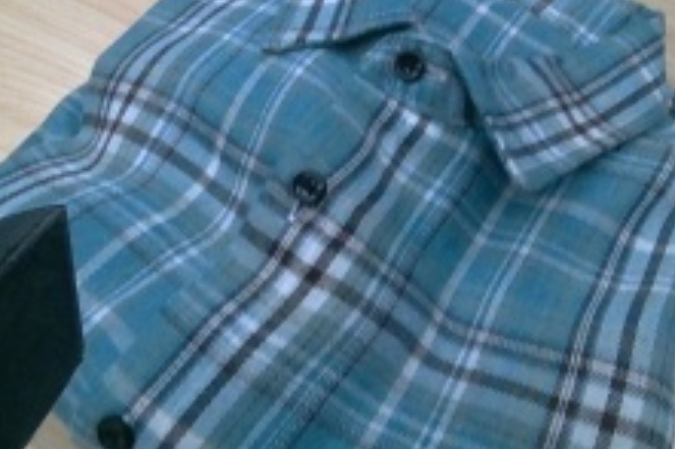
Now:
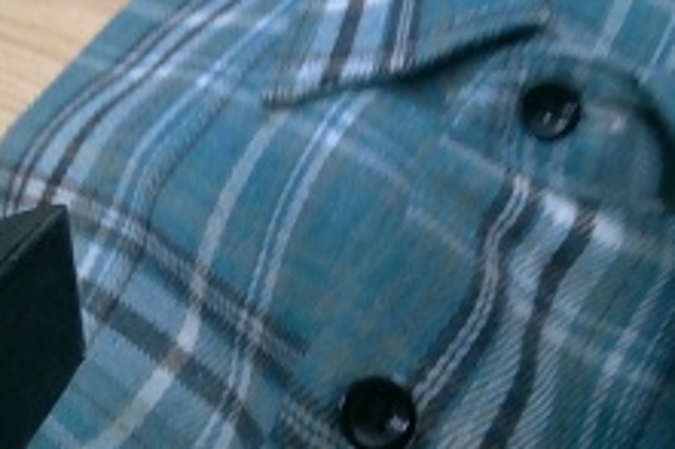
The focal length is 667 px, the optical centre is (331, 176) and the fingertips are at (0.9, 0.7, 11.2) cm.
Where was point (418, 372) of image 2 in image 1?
[330, 173]
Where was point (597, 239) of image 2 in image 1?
[427, 133]
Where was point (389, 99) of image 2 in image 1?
[331, 54]
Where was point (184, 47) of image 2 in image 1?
[215, 16]
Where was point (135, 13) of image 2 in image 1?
out of view
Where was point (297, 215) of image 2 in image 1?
[278, 106]
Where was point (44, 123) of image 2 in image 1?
[127, 52]
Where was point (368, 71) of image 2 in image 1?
[321, 39]
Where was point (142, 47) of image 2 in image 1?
[187, 13]
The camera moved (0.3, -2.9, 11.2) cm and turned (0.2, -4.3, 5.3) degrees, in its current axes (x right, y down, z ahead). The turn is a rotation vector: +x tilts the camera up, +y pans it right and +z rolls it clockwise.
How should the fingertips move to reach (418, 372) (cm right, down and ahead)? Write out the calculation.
In image 1: (330, 173)
Lens distortion: small
Corrected for the turn = (330, 173) rotated by (-0.2, 4.3, -5.3) degrees = (380, 173)
Parallax in y = 173 - 372 = -199 px
Pixels from centre = 173 - 176 = -3 px
Depth = (focal length * move down - pixels from centre * move ahead) / parallax = (667 * (-2.9) - (-3) * 11.2) / (-199) = (-1934.3 - (-33.6)) / (-199) = -1900.7 / (-199) = 9.6 cm
Right of the camera = (x - centre x) * depth / focal length = (418 - 331) * 9.6 / 667 = 1.3 cm
Down from the camera = (y - centre y) * depth / focal length = (372 - 176) * 9.6 / 667 = 2.8 cm
Offset = (right, down, depth) - fingertips = (1.3, 2.8, 9.6) - (0.9, 0.7, 11.2) = (0.4, 2.1, -1.6) cm
Would the fingertips close on that exact spot? maybe
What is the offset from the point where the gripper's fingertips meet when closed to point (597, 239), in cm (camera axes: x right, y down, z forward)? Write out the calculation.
In image 1: (427, 133)
Lens distortion: small
Corrected for the turn = (427, 133) rotated by (-0.2, 4.3, -5.3) degrees = (474, 124)
Parallax in x = 474 - 597 = -123 px
Pixels from centre = 474 - 331 = 143 px
Depth = (focal length * move right - pixels from centre * move ahead) / parallax = (667 * 0.3 - 143 * 11.2) / (-123) = (200.1 - 1601.6) / (-123) = -1401.5 / (-123) = 11.4 cm
Right of the camera = (x - centre x) * depth / focal length = (597 - 331) * 11.4 / 667 = 4.5 cm
Down from the camera = (y - centre y) * depth / focal length = (239 - 176) * 11.4 / 667 = 1.1 cm
Offset = (right, down, depth) - fingertips = (4.5, 1.1, 11.4) - (0.9, 0.7, 11.2) = (3.6, 0.4, 0.2) cm
Would the fingertips close on that exact spot? maybe
